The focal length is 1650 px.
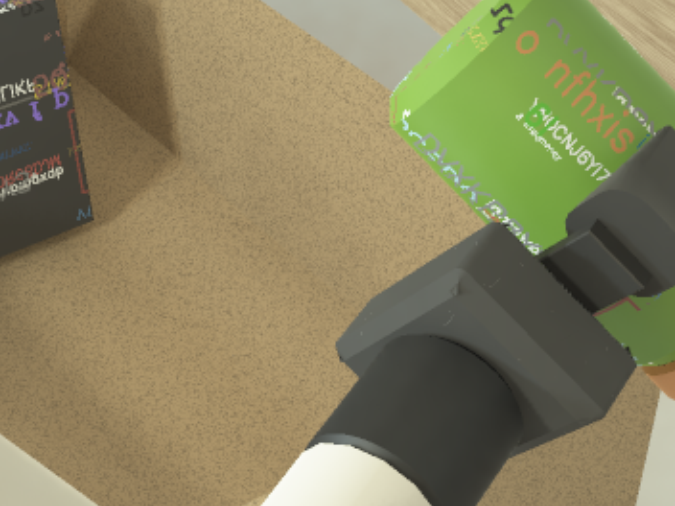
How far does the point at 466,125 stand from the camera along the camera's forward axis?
19.01 inches

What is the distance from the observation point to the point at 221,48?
1.073 m

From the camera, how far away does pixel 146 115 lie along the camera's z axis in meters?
1.196

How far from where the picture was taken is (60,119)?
105.3 centimetres

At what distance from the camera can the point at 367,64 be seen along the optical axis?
1.295 m

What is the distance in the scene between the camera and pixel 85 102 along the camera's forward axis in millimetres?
1233

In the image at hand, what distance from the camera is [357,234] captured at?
101.9cm

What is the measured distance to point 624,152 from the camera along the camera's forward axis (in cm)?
48.1

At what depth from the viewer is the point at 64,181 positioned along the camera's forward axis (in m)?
1.071
